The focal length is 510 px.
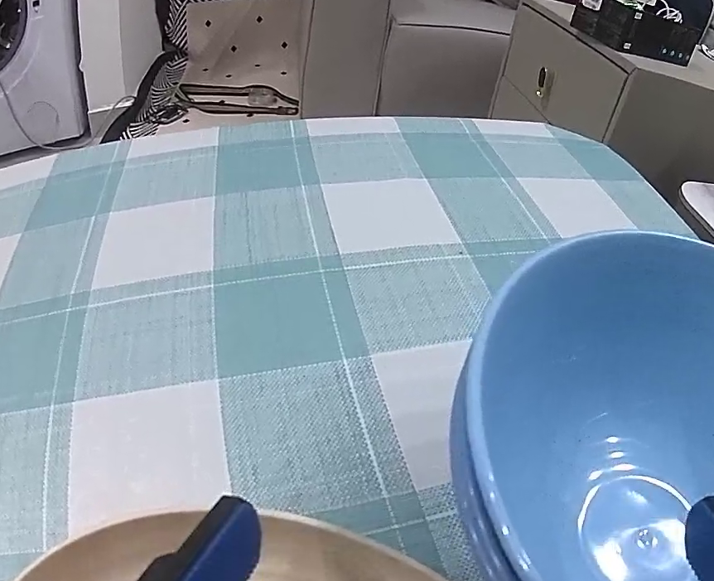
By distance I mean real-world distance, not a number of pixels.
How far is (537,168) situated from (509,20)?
1.07 metres

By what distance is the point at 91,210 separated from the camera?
325 millimetres

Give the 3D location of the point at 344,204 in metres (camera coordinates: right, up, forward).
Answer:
(-0.010, 0.057, 0.334)

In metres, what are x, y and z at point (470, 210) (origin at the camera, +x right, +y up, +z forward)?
(0.077, 0.056, 0.340)

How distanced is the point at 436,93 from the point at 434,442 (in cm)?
115.6

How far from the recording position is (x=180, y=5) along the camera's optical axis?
61.88 inches

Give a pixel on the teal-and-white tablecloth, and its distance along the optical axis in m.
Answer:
[146,299], 0.266 m

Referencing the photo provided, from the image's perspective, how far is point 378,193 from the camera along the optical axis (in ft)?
1.14

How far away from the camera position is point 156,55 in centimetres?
159.0

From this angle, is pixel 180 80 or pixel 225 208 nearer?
pixel 225 208

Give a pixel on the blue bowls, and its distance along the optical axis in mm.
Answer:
(643, 432), 171 mm

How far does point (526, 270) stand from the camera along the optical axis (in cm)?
14.0

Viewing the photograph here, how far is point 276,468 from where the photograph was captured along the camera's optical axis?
0.654 ft

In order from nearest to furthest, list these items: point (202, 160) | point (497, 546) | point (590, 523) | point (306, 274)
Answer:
point (497, 546)
point (590, 523)
point (306, 274)
point (202, 160)

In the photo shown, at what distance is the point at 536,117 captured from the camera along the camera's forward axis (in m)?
0.86

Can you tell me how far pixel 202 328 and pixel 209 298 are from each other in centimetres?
2.1

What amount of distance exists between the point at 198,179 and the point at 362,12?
2.897 feet

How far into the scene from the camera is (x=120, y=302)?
0.865ft

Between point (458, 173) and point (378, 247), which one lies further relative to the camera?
point (458, 173)
